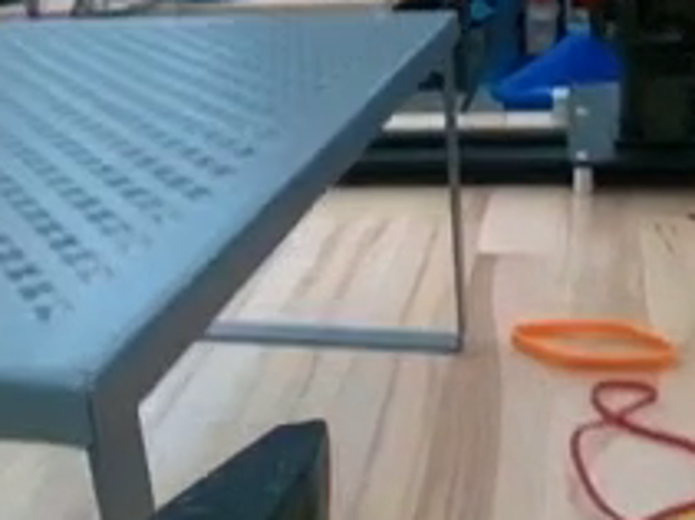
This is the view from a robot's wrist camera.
The z-distance from the camera to the spot at pixel (680, 130) is 67.8cm.
The distance between the camera and the spot at pixel (475, 380) comes out to 47.5cm.
The distance from the spot at pixel (475, 380) to the spot at pixel (90, 261) is 28.6cm.
The spot at pixel (189, 264) lies at roughly 21.0cm from the camera.
